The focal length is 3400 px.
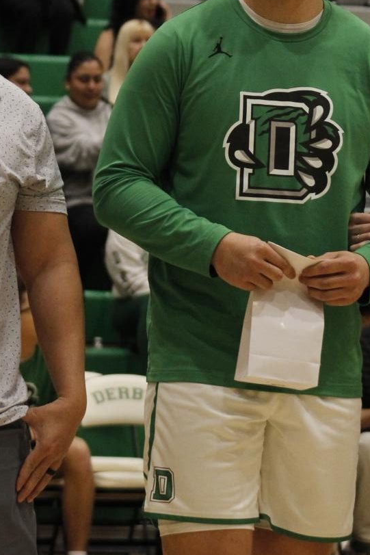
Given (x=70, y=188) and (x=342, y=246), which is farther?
(x=70, y=188)

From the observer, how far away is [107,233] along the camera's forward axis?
1520 centimetres

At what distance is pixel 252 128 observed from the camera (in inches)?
224

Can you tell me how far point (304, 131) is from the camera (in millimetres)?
5703

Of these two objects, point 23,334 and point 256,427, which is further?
point 23,334

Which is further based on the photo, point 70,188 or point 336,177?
point 70,188

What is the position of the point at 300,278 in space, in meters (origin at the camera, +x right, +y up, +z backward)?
(0.19, 0.00, -5.56)

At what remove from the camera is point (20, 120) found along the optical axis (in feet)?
18.7

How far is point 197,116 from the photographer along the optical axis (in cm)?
574

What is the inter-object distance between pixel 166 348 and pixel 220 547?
357 mm

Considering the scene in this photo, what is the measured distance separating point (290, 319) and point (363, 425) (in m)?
7.25

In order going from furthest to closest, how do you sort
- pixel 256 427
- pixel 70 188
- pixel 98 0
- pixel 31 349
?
pixel 98 0 > pixel 70 188 > pixel 31 349 > pixel 256 427

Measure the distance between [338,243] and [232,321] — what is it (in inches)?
9.1

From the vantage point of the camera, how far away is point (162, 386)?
566 cm

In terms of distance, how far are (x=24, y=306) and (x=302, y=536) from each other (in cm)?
680

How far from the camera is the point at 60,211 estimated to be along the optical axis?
227 inches

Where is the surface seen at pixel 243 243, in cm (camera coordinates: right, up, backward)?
(9, 5, -543)

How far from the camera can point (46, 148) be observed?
575cm

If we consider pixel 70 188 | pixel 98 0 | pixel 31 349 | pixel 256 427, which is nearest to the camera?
pixel 256 427

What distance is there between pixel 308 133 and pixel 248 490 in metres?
0.61

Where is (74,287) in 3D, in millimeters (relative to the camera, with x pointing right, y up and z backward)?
(-187, -16, -5781)

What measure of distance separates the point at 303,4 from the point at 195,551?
980 millimetres

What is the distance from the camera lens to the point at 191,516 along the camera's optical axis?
5547 millimetres
